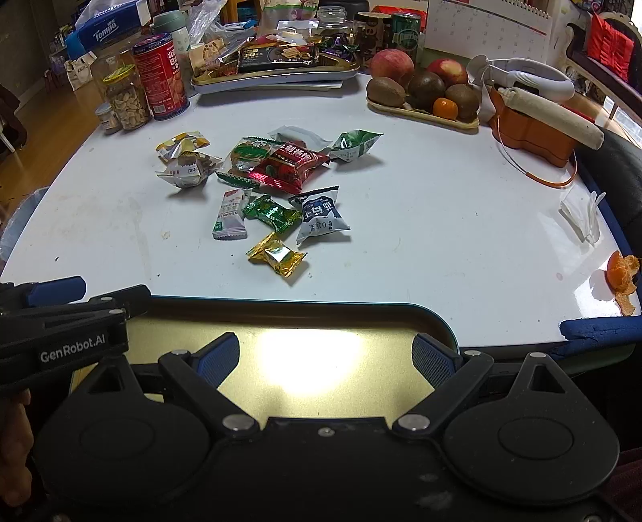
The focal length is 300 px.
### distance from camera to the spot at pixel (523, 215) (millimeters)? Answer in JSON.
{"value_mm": 313}

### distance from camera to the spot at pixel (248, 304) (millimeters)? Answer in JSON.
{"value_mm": 218}

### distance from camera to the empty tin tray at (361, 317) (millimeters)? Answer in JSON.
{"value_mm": 224}

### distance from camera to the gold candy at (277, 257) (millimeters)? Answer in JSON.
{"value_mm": 260}

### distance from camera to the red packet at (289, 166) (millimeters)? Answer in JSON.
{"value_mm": 300}

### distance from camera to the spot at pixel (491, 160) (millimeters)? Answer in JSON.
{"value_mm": 370}

